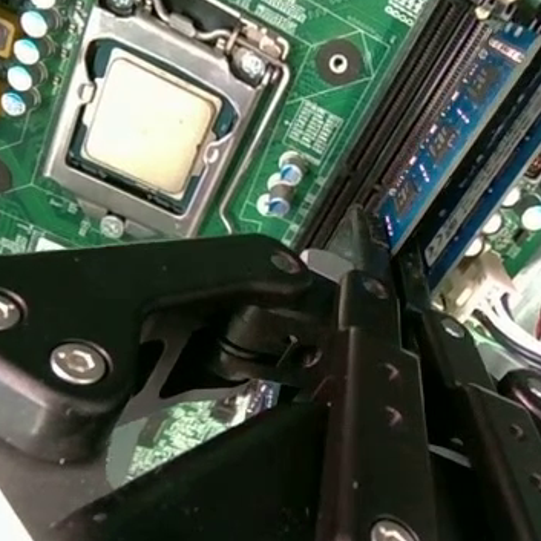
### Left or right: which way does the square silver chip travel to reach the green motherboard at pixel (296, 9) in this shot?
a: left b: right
b

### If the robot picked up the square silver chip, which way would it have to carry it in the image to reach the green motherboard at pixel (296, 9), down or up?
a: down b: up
b

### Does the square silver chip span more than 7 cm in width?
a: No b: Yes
a

